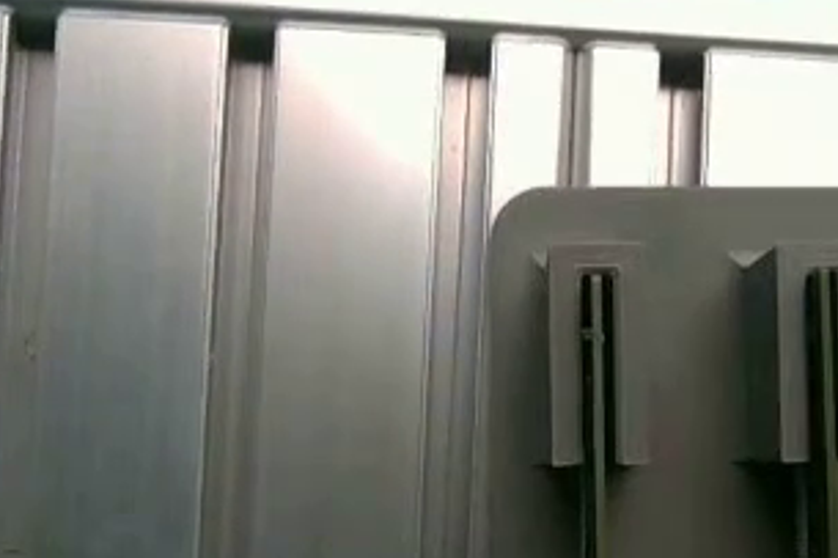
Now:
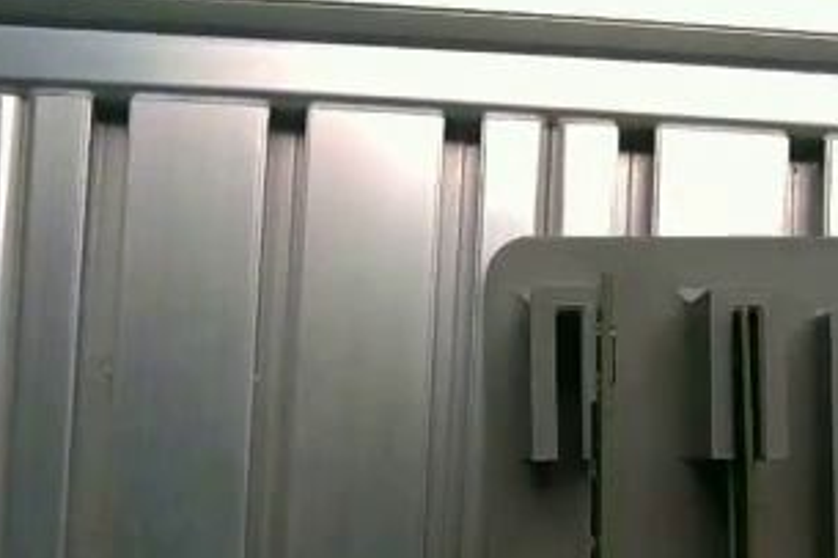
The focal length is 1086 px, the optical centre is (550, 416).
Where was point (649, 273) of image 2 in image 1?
[696, 231]
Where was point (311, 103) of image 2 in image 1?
[281, 21]
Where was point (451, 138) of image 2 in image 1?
[454, 66]
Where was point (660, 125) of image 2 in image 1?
[711, 49]
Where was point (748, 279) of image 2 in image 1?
[825, 235]
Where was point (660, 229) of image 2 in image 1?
[710, 178]
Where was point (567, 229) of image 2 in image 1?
[595, 178]
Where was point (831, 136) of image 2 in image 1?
out of view
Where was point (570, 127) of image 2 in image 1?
[599, 52]
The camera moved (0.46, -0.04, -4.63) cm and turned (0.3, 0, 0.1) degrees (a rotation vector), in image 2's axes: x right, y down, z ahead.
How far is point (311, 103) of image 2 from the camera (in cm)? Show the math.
In image 1: (281, 21)
Lens distortion: small
Without the rotation = (281, 21) rotated by (-0.3, 0, -0.1) degrees = (281, 28)
Disparity in y = 28 - 103 = -75 px
Pixels from centre = 28 - 416 = -388 px
Depth = (focal length · move down - pixels from centre · move ahead) / disparity = (1086 · (-0.04) - (-388) · (-4.63)) / (-75) = (-43.44 - 1796.44) / (-75) = -1839.88 / (-75) = 24.5 cm
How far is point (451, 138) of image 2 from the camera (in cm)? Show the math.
In image 1: (454, 66)
Lens distortion: small
Without the rotation = (454, 66) rotated by (-0.3, 0, -0.1) degrees = (454, 72)
Disparity in y = 72 - 138 = -66 px
Pixels from centre = 72 - 416 = -344 px
Depth = (focal length · move down - pixels from centre · move ahead) / disparity = (1086 · (-0.04) - (-344) · (-4.63)) / (-66) = (-43.44 - 1592.72) / (-66) = -1636.16 / (-66) = 24.8 cm
